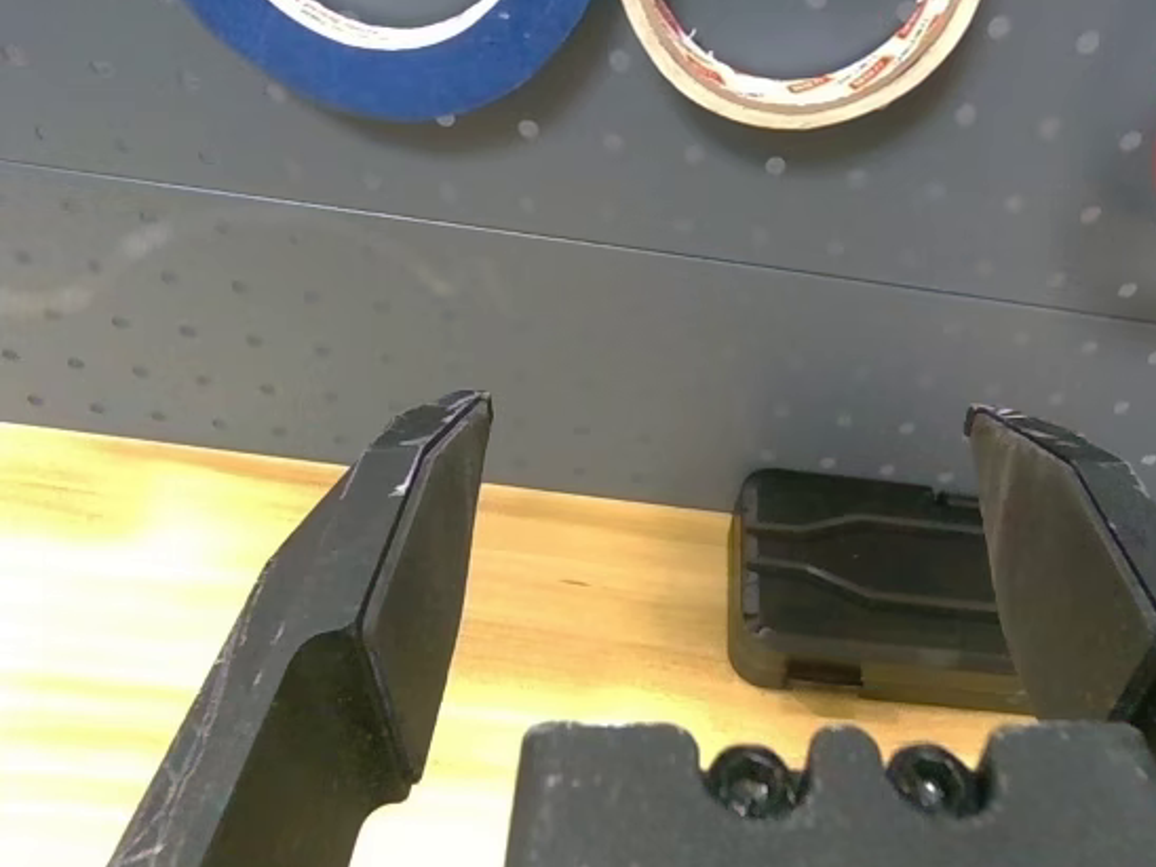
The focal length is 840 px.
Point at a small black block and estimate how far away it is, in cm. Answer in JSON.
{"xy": [865, 604], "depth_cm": 29.5}
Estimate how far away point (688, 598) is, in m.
0.322
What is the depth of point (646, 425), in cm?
32.3
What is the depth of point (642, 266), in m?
0.275
